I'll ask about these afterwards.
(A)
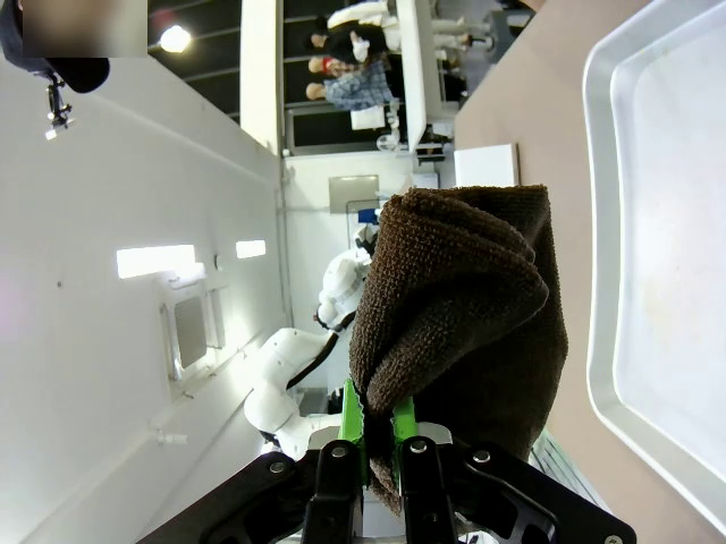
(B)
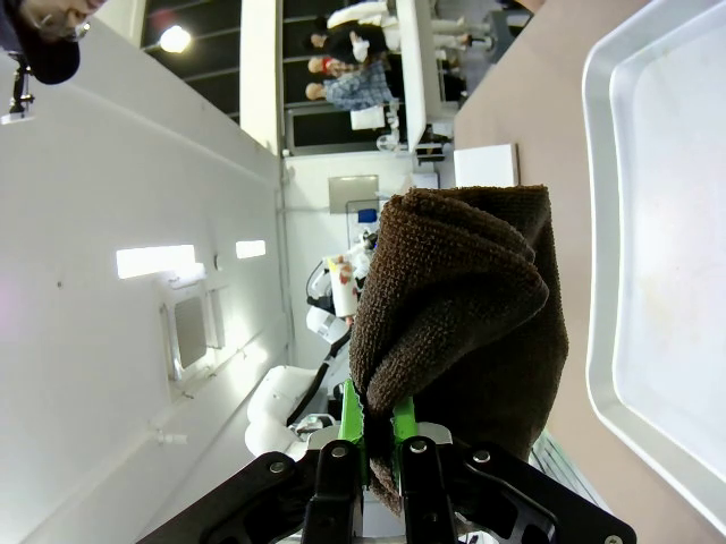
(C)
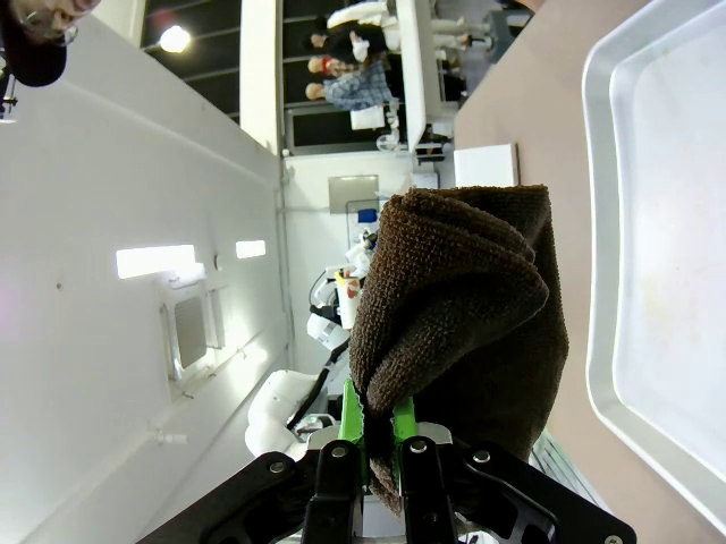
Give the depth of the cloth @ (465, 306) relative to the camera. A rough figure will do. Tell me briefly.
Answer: 12 cm.
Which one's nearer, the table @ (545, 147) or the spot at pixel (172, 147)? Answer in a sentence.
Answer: The table @ (545, 147) is in front.
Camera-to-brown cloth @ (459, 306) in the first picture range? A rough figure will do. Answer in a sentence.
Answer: The brown cloth @ (459, 306) in the first picture sits about 12 cm away.
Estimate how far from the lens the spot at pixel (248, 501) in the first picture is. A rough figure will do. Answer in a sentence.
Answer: It's about 8 cm away.
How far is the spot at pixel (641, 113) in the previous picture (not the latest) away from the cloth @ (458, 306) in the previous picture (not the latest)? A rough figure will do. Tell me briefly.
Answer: Approximately 31 cm.
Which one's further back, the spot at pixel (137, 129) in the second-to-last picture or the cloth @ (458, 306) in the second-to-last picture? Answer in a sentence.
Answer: The spot at pixel (137, 129) in the second-to-last picture, it's more distant.
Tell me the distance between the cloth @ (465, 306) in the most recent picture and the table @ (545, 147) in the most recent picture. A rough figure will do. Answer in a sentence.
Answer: They're about 48 cm apart.
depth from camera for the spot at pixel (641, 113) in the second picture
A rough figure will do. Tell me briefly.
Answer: Maybe 28 cm.
